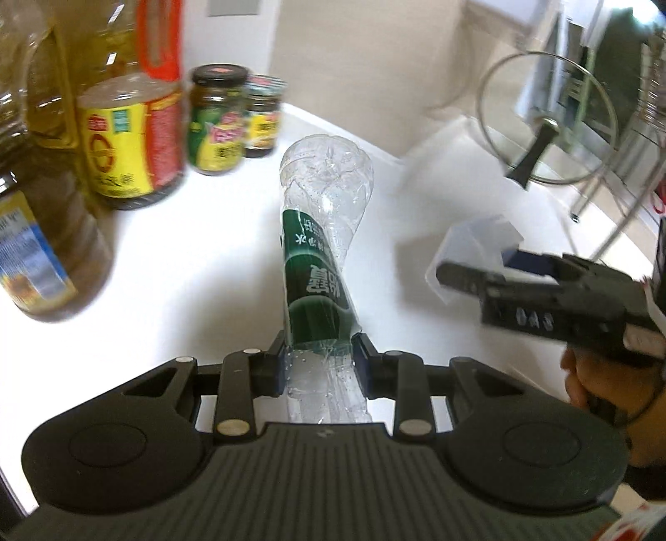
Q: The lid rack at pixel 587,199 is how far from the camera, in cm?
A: 53
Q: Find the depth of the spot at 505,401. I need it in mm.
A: 64
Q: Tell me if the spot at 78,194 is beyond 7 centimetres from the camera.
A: yes
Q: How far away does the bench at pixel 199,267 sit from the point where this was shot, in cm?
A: 24
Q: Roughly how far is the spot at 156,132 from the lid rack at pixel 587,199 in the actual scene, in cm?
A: 83
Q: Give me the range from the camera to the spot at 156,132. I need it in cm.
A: 23
